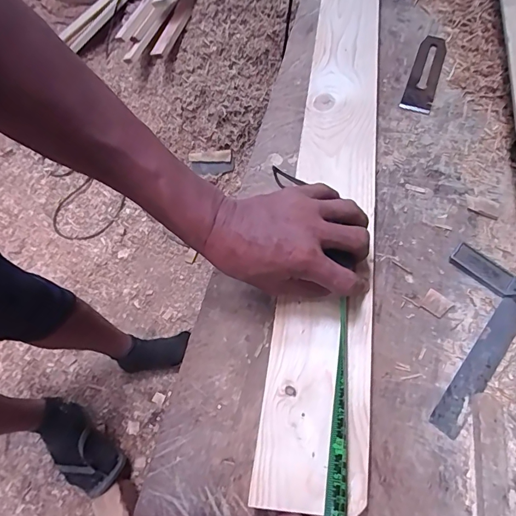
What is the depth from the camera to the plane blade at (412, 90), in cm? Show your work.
Edges: (437, 37), (413, 111)
Real size across the view ≈ 12.0 cm
Apparent size = √((437 - 413)² + (111 - 37)²) = 78 px
Focal length ≈ 400 px
Depth = focal length × real size / apparent size = 400 × 12.0 / 78 = 61.5 cm
